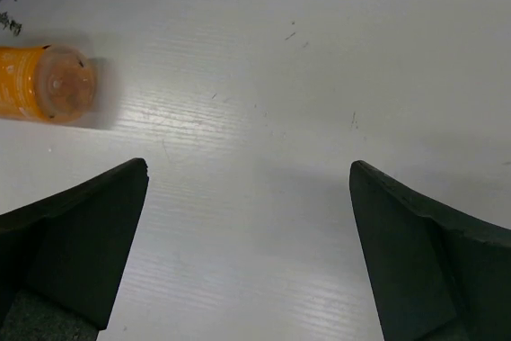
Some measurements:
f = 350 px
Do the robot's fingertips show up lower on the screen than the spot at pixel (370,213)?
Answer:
No.
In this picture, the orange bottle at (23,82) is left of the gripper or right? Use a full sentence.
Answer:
With the gripper as reference, the orange bottle at (23,82) sits to the left.
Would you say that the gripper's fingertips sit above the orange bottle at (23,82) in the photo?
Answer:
No.
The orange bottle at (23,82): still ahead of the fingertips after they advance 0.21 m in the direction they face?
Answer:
no
